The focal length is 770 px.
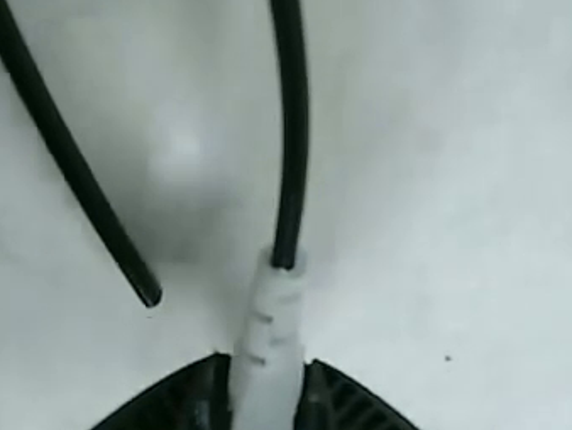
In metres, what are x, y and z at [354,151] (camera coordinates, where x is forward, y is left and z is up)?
(0.112, -0.010, 0.009)

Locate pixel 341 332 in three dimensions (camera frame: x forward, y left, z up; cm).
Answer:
(13.2, -1.0, -2.0)

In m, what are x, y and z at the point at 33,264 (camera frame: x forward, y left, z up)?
(0.131, 0.044, -0.009)

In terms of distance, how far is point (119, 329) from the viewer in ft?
0.45

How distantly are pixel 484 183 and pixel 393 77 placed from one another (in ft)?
0.07

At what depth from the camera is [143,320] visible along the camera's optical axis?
136 mm

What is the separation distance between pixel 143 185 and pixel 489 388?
71mm

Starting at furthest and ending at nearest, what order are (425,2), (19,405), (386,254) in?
1. (19,405)
2. (386,254)
3. (425,2)

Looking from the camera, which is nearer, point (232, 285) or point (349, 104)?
point (349, 104)

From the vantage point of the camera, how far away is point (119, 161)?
117mm

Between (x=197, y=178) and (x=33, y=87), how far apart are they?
27 mm

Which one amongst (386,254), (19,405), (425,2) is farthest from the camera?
(19,405)

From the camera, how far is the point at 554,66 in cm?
10.2

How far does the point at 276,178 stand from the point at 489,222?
0.03 meters

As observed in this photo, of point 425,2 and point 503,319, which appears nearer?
point 425,2

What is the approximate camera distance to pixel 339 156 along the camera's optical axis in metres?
0.11

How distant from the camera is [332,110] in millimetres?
109

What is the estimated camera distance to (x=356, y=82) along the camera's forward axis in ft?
0.35

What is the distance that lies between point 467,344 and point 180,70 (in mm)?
66

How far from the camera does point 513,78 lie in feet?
0.34

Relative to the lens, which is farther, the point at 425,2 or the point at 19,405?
the point at 19,405

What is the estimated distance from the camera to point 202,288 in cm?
13.0
